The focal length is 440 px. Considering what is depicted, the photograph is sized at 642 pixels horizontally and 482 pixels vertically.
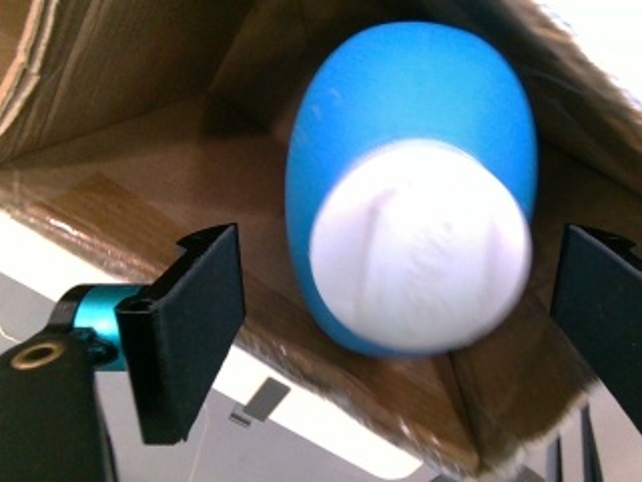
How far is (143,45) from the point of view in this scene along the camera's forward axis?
134 mm

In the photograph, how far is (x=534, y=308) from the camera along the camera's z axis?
5.53 inches

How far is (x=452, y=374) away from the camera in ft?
0.518

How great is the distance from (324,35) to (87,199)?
0.528 feet

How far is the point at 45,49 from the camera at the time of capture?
88mm

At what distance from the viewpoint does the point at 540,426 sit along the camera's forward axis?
4.52 inches

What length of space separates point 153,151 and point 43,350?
0.096 meters

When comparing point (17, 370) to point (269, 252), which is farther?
point (269, 252)

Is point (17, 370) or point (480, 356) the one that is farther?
point (480, 356)

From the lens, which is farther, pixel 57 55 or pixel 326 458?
pixel 326 458

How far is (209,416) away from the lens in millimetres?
358

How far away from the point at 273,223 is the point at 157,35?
0.071m

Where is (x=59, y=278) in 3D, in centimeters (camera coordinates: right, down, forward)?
(-17.9, 2.6, 31.6)

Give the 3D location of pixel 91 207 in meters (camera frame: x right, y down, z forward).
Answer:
(-0.055, -0.008, 0.110)

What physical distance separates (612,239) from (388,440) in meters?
0.080

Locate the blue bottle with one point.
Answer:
[418,171]

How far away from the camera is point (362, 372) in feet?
0.418

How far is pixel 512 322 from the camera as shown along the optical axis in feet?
0.482
